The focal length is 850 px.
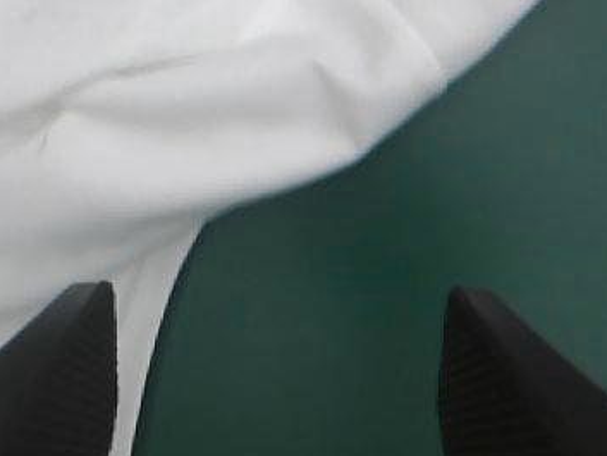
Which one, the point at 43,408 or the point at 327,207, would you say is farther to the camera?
the point at 327,207

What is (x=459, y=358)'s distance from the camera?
0.114 m

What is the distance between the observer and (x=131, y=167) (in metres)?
0.233

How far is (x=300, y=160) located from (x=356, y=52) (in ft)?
0.113

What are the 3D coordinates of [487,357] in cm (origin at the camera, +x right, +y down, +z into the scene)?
(2.1, 1.5, 10.3)

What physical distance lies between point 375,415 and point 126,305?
0.293 ft

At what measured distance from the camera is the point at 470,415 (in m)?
0.111

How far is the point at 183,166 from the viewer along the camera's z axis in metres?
0.236

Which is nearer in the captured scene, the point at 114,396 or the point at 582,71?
the point at 114,396

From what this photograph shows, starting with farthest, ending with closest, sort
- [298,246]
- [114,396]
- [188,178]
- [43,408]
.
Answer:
[298,246]
[188,178]
[114,396]
[43,408]

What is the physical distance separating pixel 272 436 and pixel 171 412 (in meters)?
0.035

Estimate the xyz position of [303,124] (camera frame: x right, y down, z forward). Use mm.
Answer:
(0, -29, 238)

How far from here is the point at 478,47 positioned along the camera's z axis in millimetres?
231

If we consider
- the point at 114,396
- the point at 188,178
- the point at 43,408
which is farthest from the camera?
the point at 188,178

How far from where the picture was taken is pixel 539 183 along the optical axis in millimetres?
277

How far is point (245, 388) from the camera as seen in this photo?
0.291m

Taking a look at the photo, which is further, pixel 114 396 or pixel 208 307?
pixel 208 307

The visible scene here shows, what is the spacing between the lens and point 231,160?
238 mm

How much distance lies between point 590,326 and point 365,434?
3.15 inches

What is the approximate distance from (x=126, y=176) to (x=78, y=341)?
0.445 ft

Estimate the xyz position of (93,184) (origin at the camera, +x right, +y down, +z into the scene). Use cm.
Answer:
(-5.8, -1.2, 23.1)

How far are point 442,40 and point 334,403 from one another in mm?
127

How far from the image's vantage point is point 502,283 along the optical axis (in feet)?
0.922
